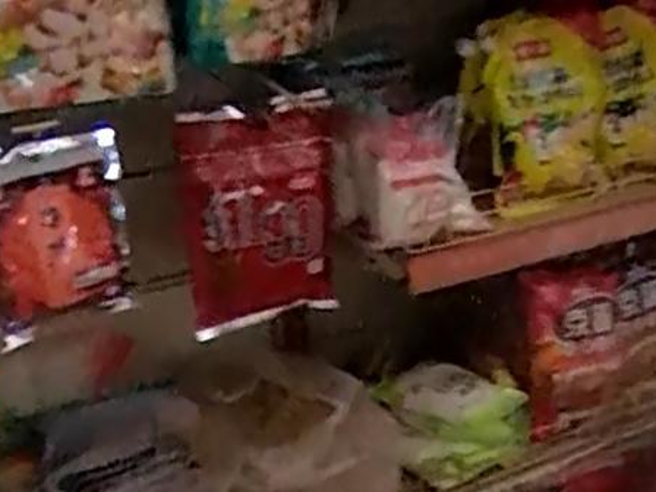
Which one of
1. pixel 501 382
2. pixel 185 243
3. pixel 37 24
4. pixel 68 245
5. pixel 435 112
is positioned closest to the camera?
pixel 37 24

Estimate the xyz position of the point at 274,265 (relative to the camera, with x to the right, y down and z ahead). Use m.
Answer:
(-0.058, 0.022, 0.947)

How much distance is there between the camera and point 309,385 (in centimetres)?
108.5

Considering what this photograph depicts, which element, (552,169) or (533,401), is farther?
(533,401)

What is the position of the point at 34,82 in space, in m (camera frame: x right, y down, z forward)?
(-0.220, -0.123, 0.656)

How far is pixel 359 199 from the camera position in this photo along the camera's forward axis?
39.22 inches

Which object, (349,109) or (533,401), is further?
(533,401)

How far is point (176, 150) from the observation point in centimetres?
86.0

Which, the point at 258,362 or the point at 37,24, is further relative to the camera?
the point at 258,362

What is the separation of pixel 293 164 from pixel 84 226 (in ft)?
0.756

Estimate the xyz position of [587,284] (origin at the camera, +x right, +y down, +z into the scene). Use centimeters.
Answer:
(34.8, 5.2, 115.0)

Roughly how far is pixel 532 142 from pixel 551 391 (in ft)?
1.088

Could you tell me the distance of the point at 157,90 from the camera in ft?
2.364

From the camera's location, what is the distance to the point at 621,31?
3.385ft

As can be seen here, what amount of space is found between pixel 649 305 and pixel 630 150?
28.2 cm

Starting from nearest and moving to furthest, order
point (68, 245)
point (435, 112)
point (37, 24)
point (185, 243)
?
point (37, 24) → point (68, 245) → point (185, 243) → point (435, 112)

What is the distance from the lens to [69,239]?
76.2 centimetres

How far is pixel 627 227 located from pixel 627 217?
18 millimetres

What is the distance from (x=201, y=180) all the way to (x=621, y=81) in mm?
541

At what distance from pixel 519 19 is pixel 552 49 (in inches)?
2.08

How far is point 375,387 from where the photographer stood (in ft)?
3.684

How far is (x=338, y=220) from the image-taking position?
1018 millimetres

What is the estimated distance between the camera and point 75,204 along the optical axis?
2.509 feet
